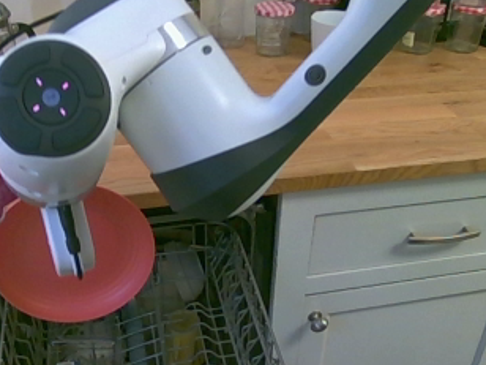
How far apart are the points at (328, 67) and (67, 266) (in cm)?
28.2
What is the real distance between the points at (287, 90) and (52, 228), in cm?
23.4
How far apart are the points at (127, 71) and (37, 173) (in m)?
0.085
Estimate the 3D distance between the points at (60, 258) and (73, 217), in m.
0.037
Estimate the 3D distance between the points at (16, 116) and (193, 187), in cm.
12.7
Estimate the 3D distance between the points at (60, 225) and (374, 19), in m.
0.289
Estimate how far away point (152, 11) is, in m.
0.409
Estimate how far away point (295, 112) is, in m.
0.421
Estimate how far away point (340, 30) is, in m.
0.407
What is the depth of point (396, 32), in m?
0.399
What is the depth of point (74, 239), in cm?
52.0
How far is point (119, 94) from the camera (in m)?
0.379
